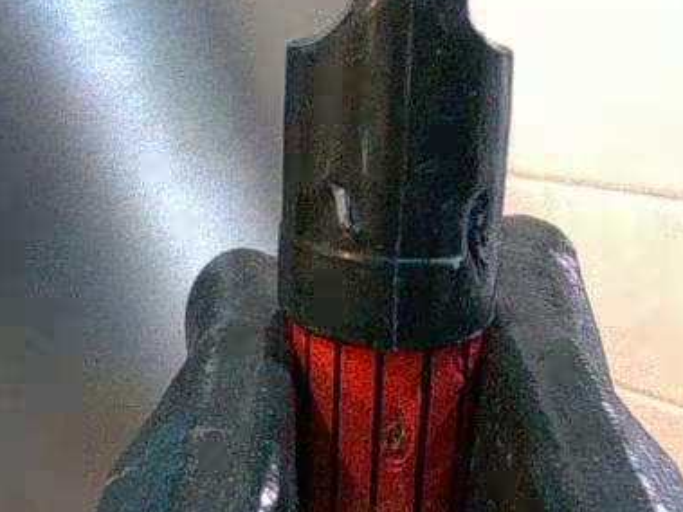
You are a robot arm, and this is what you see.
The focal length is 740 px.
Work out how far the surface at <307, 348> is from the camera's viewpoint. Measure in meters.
0.072 m
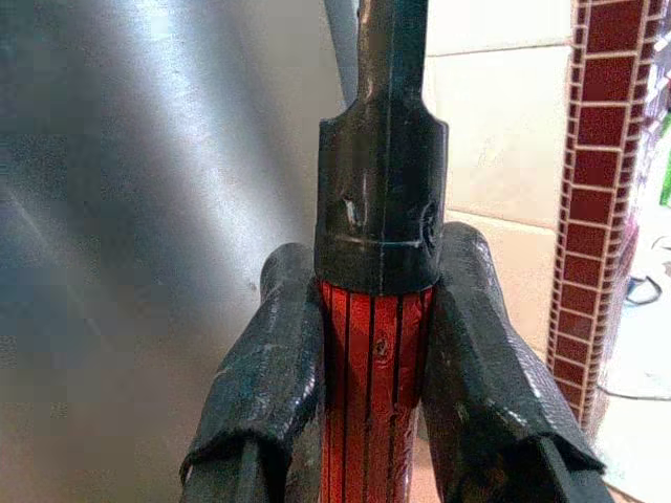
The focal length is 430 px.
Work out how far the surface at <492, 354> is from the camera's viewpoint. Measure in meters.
0.060 m
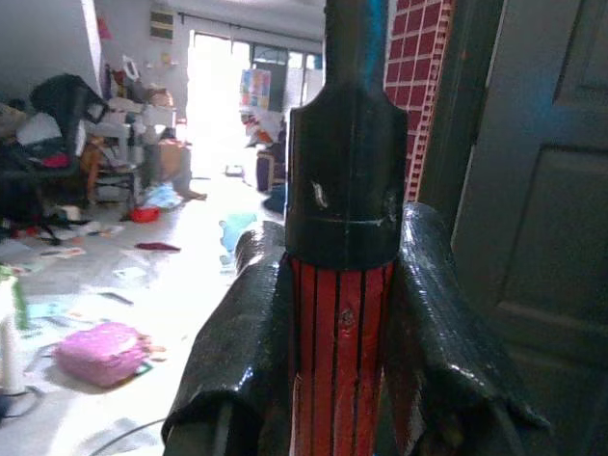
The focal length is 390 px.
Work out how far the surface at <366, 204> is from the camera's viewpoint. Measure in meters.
0.070 m
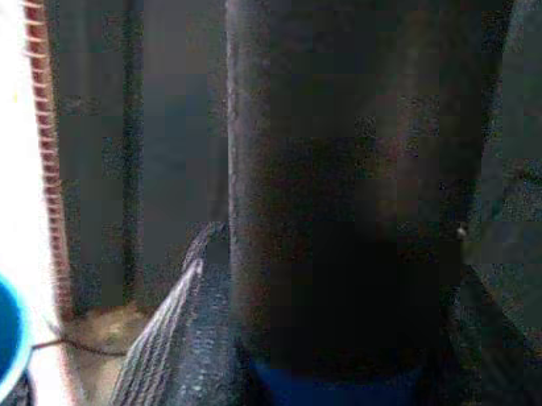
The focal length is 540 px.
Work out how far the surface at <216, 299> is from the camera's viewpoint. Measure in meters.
0.067 m
